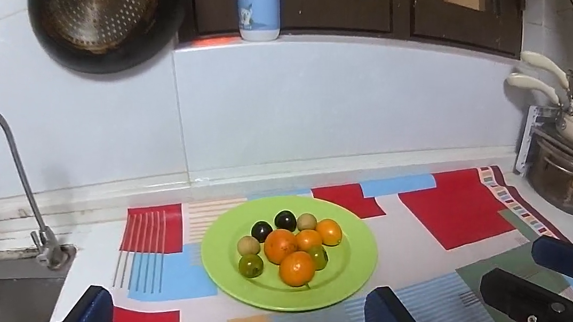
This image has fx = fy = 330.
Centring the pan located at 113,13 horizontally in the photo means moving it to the right.
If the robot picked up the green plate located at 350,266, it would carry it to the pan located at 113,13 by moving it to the left in the frame.
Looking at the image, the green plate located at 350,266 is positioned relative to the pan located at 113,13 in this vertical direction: down.
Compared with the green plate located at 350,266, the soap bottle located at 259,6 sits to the left in the photo.
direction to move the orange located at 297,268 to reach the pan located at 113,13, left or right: left
